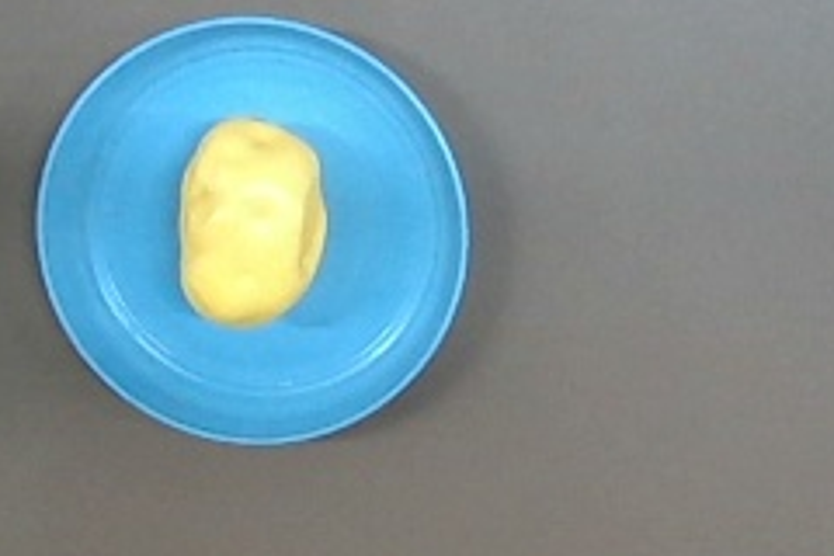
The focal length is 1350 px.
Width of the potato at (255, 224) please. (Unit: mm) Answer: It measures about 66mm.
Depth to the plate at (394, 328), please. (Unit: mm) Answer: Roughly 638mm.
